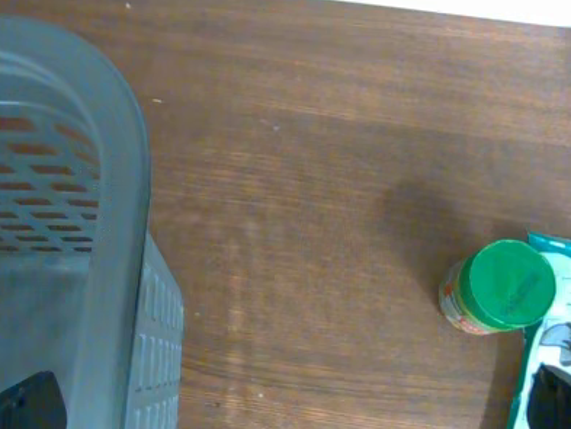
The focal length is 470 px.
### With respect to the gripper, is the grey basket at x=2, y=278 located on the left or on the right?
Left, as far as I can tell.

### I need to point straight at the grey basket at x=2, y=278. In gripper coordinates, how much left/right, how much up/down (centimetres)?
It's 26.3 centimetres to the left and 14.9 centimetres down in the gripper's frame.

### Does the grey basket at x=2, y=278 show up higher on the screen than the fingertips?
Yes.

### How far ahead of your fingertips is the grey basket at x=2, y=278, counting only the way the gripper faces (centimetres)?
28.2 centimetres or so.

